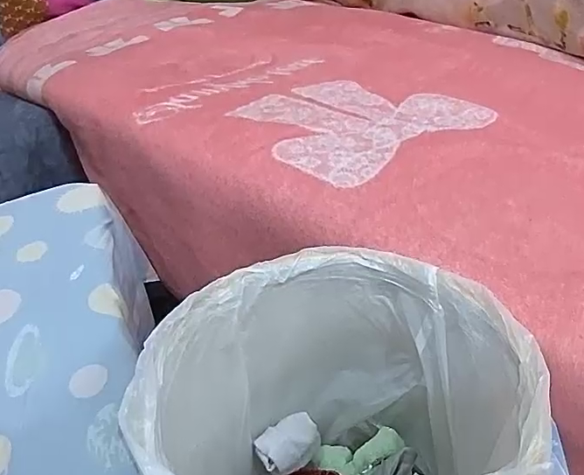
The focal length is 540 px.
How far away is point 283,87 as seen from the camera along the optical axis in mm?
676

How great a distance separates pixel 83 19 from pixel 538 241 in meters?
1.096

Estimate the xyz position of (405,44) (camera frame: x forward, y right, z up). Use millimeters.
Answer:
(847, 168, 325)

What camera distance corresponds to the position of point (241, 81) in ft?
2.305

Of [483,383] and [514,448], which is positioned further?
[483,383]

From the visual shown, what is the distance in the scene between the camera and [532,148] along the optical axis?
0.542 metres

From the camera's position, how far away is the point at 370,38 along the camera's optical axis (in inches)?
33.50

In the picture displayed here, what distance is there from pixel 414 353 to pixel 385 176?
0.163 m

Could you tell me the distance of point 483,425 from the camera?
34.9cm

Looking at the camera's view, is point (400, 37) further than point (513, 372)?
Yes

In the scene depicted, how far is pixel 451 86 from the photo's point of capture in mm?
690

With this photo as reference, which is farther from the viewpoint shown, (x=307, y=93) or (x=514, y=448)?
(x=307, y=93)

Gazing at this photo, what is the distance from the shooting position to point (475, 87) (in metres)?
0.686

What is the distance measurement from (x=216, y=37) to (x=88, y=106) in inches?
11.26

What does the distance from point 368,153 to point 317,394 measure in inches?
9.09

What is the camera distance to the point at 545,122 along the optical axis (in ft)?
1.960

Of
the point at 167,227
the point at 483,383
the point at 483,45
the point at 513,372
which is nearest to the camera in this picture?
the point at 513,372

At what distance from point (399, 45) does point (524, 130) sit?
337 millimetres

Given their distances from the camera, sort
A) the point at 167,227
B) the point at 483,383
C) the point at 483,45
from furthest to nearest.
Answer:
the point at 483,45, the point at 167,227, the point at 483,383

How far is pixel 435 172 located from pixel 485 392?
8.74 inches

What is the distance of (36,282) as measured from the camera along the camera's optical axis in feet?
1.478

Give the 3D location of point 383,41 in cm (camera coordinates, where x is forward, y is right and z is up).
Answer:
(84.7, 13.2, 32.6)

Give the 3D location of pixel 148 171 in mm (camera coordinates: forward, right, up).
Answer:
(612, -167, 81)
